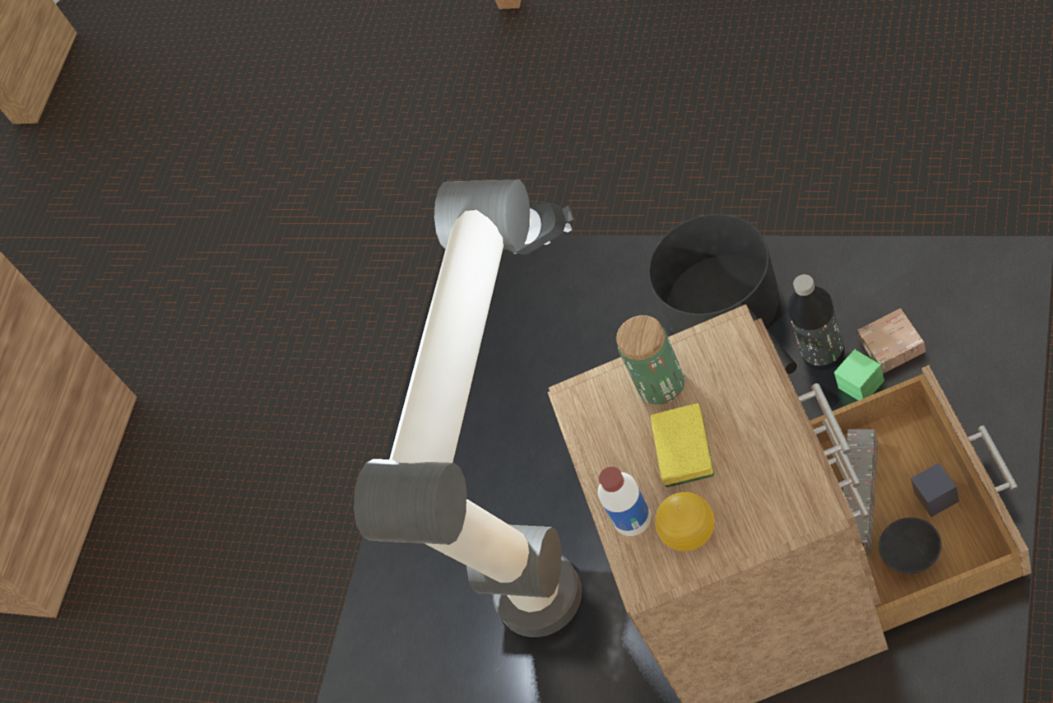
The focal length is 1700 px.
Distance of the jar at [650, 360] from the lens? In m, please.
~2.22 m.
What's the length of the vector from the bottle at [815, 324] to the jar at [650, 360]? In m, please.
~0.50 m.
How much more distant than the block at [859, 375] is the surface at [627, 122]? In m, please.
~1.76 m.
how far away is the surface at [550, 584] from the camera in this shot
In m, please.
~2.54 m.
